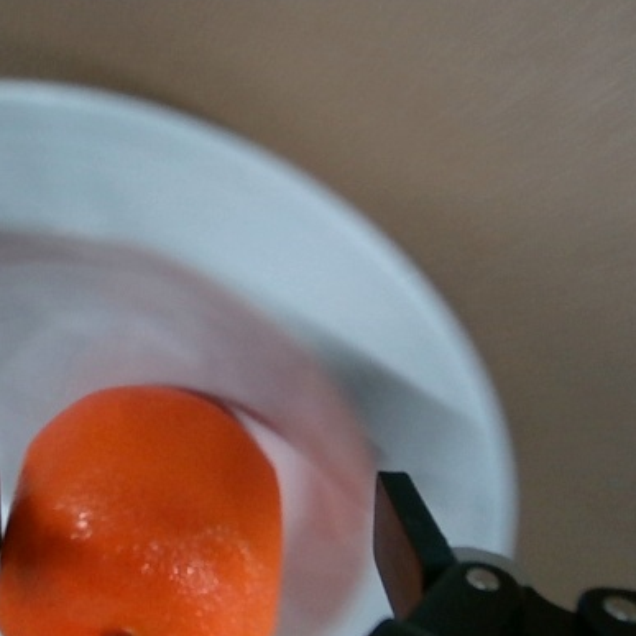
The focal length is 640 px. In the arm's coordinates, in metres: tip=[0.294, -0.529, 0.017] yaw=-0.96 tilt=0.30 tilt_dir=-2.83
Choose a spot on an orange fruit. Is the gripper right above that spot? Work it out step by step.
Orange fruit: pixel (138, 521)
Spot straight below the gripper: (188, 505)
Error right in the image ≈ -0.005 m
Error up in the image ≈ 0.021 m (as if seen from straight overhead; perspective puts the point's pixel below the landing spot)
Image right, in the arm's axes = (cos(yaw), sin(yaw)) = (cos(-0.96), sin(-0.96)) = (0.574, -0.819)
Image up, in the arm's axes = (-sin(yaw), cos(yaw)) = (0.819, 0.574)
Move = error right · image right + error up · image up = -0.005 · (0.574, -0.819) + 0.021 · (0.819, 0.574) = (0.014, 0.016) m
New position = tip + move = (0.294, -0.529) + (0.014, 0.016) = (0.308, -0.513) m
Distance to move = √(0.014² + 0.016²) = 0.021 m
Lined up (within 0.02 m)? 0.021 ≥ 0.02, so no
